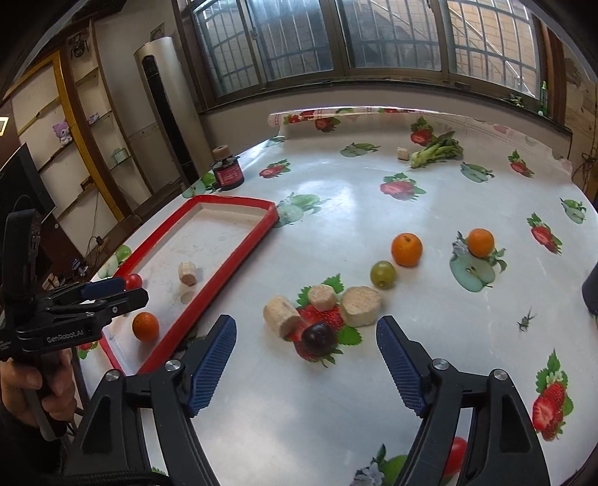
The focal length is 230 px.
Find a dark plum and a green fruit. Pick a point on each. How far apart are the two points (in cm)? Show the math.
Dark plum: pixel (318, 338), depth ≈ 17.9 cm
Green fruit: pixel (382, 274), depth ≈ 21.0 cm
Difference in the image plane ≈ 8.0 cm
Depth difference = 21.0 − 17.9 = 3.1 cm
Distance = √(difference in the image plane² + depth difference²) = √(8.0² + 3.1²) = 8.6 cm
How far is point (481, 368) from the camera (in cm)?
13.9
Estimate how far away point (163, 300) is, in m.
0.265
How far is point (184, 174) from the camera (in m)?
1.772
